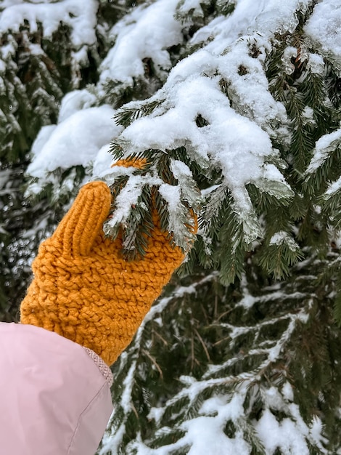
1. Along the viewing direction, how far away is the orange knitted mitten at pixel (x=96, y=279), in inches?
21.4 inches
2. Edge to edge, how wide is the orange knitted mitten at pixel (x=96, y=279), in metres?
0.127 metres
